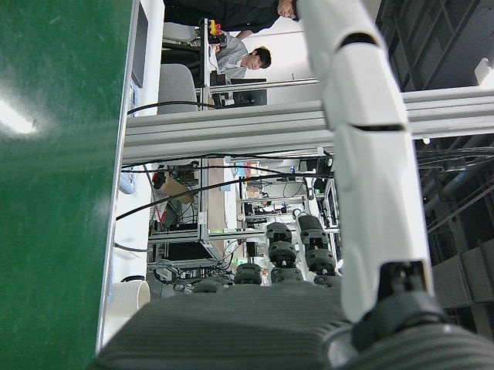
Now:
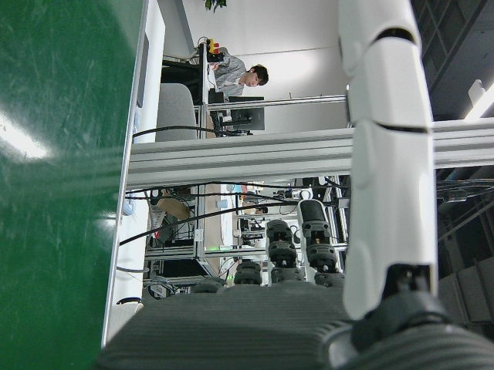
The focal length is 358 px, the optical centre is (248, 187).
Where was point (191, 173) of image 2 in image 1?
[190, 145]
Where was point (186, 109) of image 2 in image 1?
[187, 90]
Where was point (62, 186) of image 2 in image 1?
[58, 144]
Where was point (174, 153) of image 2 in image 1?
[173, 126]
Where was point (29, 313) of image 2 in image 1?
[28, 263]
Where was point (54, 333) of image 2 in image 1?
[53, 286]
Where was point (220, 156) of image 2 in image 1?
[219, 127]
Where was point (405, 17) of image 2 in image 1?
moved
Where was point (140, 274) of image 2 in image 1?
[144, 253]
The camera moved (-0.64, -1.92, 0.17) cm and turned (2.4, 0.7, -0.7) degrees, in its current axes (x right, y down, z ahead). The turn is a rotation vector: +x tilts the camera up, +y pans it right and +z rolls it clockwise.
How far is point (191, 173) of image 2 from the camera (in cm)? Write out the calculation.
Same point in image 1: (190, 145)
Lens distortion: small
Without the rotation = (190, 145) rotated by (-2.4, -0.7, 0.7) degrees = (186, 159)
Shift in y = 159 - 173 = -14 px
Pixels from centre = 159 - 187 = -28 px
Depth = (focal length * move down - pixels from centre * move ahead) / shift = (358 * (-1.92) - (-28) * 0.17) / (-14) = (-687.36 - (-4.76)) / (-14) = -682.6 / (-14) = 48.8 cm
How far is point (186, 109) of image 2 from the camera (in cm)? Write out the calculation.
Same point in image 1: (187, 90)
Lens distortion: small
Without the rotation = (187, 90) rotated by (-2.4, -0.7, 0.7) degrees = (184, 105)
Shift in y = 105 - 109 = -4 px, too small to triangulate
Depth: about 151.7 cm
